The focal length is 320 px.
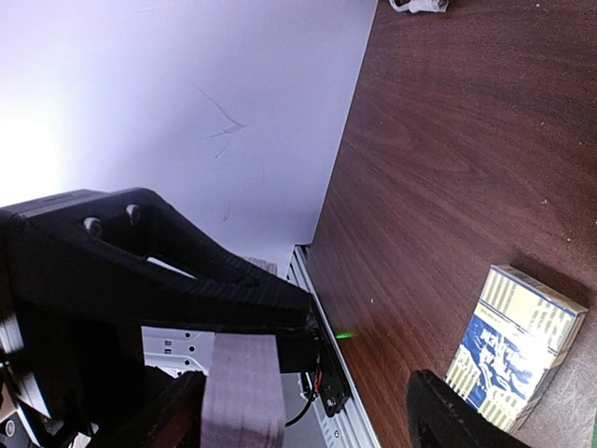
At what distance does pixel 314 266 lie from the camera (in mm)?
508

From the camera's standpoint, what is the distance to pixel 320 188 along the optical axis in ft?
1.772

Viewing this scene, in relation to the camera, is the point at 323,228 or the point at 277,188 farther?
the point at 277,188

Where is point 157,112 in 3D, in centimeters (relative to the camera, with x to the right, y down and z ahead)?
(-22.2, -16.6, 42.8)

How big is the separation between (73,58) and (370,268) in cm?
51.9

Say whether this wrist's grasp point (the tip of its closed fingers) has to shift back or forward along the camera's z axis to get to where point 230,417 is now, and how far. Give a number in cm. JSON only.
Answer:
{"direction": "back", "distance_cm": 4.1}

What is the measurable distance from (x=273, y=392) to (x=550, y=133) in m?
0.202

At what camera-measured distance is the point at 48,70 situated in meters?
0.343

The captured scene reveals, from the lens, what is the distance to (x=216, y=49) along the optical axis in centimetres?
40.1

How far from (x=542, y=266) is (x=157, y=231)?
202 millimetres

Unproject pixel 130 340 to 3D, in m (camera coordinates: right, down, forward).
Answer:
(-0.078, 0.053, 0.121)

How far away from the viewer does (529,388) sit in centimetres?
12.5

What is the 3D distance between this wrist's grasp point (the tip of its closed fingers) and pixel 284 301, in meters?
0.035

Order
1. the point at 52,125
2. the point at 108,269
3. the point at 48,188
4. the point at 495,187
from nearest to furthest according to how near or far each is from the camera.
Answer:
1. the point at 108,269
2. the point at 495,187
3. the point at 52,125
4. the point at 48,188

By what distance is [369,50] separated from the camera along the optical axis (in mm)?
384

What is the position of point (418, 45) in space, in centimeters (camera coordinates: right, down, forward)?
(12.0, -18.4, 28.1)

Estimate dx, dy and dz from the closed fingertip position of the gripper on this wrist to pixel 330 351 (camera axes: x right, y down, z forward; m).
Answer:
(0.035, 0.119, 0.308)

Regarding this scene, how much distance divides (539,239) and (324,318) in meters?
0.342

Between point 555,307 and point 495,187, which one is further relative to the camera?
point 495,187

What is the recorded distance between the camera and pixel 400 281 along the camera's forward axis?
290mm

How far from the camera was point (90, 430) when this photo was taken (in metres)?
0.085

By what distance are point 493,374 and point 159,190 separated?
51.0cm

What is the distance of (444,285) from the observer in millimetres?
233

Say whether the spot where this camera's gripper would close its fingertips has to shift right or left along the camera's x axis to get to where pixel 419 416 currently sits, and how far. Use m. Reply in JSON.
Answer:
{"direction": "right", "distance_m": 0.032}

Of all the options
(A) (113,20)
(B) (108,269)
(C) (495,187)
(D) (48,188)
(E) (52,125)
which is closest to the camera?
(B) (108,269)

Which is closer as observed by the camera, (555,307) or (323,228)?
(555,307)
